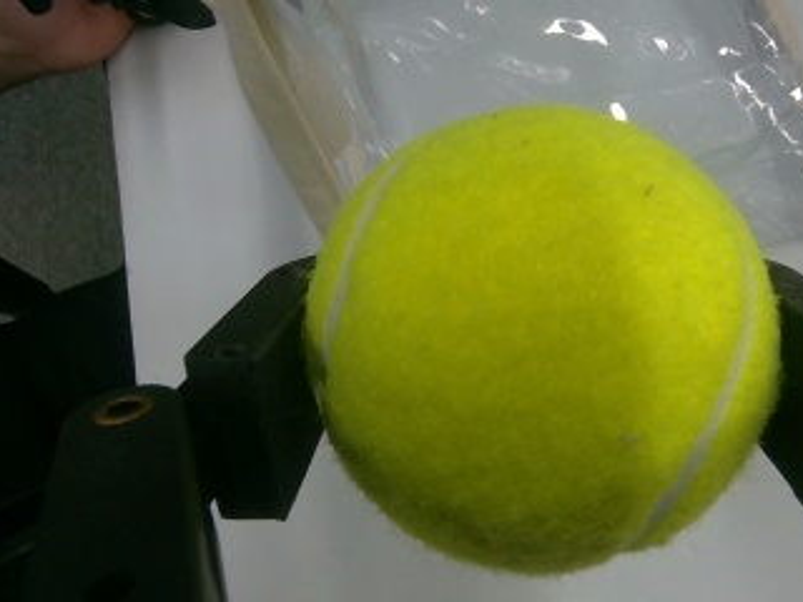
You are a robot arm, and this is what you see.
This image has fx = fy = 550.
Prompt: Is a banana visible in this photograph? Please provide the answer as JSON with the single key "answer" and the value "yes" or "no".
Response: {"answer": "no"}

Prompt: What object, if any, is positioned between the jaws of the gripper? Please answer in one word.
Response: Ball

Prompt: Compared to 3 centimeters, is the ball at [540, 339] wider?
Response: yes

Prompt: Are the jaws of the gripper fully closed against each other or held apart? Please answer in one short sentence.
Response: The jaws of the gripper are held apart.

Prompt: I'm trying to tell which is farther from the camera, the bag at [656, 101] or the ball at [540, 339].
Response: bag

